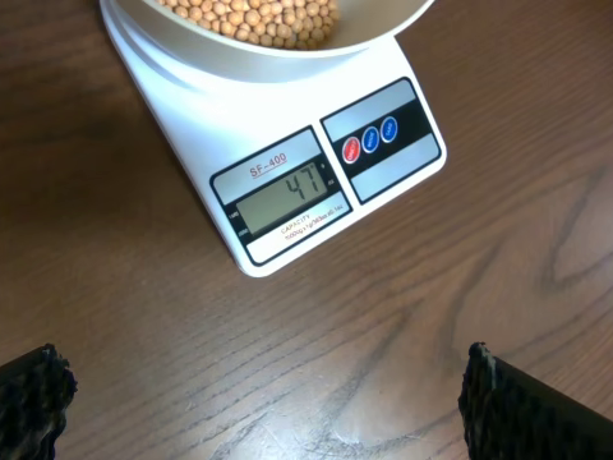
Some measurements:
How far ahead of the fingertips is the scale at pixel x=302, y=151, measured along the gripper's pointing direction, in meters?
Roughly 0.157 meters.
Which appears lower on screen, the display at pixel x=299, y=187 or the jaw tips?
The jaw tips are lower in the picture.
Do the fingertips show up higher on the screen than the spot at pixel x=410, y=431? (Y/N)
Y.
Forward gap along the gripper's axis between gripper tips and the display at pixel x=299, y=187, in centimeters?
It's 14.7 centimeters.
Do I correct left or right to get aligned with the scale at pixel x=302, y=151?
Confirmed: right.
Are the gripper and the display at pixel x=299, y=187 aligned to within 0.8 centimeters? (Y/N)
N.
